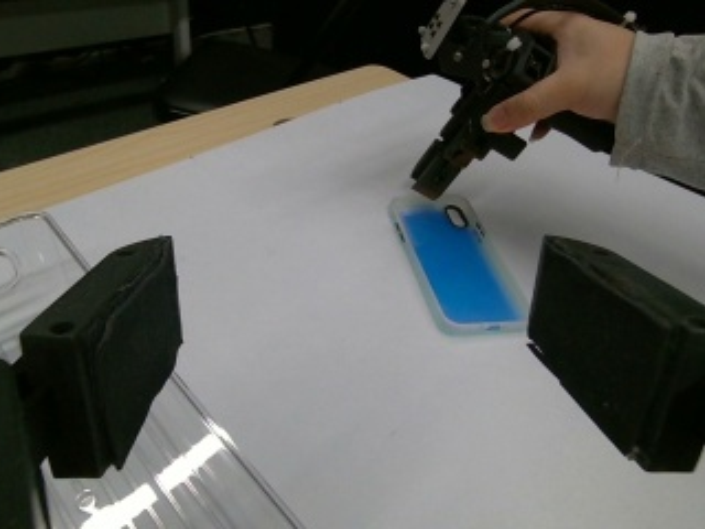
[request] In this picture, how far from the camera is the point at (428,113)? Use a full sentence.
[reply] Measured from the camera, the point at (428,113) is 58.1 cm away.
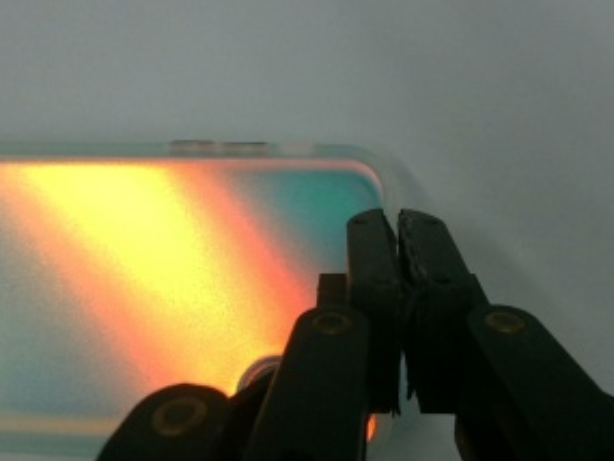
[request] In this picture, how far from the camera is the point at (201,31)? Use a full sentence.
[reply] Measured from the camera, the point at (201,31) is 12.7 cm away.
